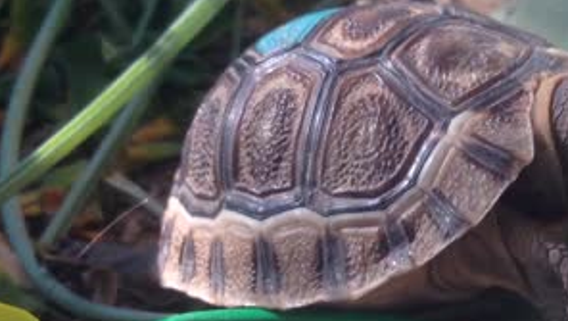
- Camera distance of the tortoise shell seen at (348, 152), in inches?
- about 8.7 in
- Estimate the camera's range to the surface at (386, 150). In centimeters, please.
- about 21.8 cm
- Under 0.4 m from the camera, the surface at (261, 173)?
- yes
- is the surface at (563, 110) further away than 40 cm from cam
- no
